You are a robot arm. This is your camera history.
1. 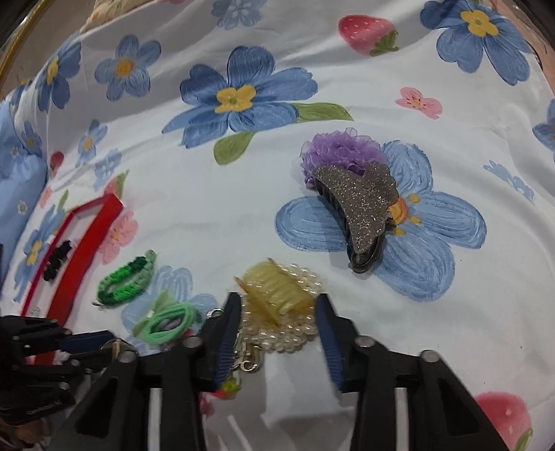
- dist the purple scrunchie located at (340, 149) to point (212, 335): 17.9 centimetres.
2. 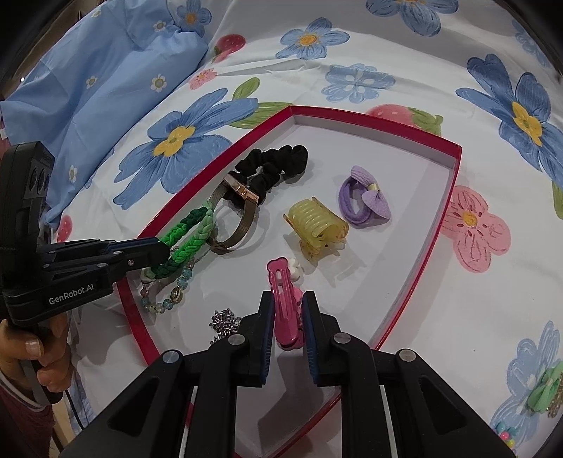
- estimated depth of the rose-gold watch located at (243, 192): 16.7 centimetres.
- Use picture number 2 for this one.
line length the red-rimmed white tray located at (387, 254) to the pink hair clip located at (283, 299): 7.6 centimetres.
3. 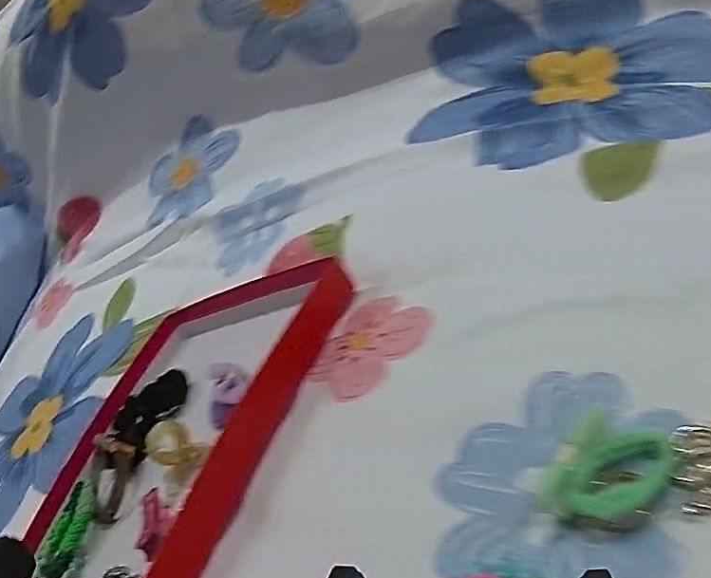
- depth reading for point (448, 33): 52.0 centimetres.
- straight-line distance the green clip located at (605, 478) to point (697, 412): 4.8 centimetres.
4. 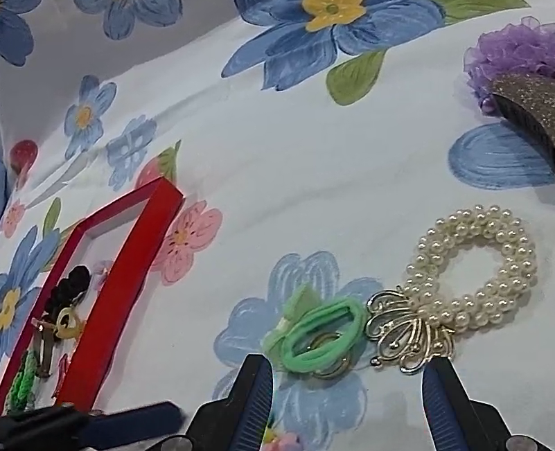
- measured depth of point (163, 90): 54.7 centimetres.
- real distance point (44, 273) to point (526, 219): 55.1 centimetres.
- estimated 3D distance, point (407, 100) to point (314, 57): 14.1 centimetres.
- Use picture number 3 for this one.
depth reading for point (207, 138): 65.8 centimetres.
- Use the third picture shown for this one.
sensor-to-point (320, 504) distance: 25.8 centimetres.
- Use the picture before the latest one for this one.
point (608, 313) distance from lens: 25.3 centimetres.
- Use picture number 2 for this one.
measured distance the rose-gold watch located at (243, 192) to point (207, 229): 4.3 centimetres.
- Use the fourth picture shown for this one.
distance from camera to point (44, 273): 51.2 centimetres.
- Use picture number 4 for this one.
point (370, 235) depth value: 22.4 centimetres.
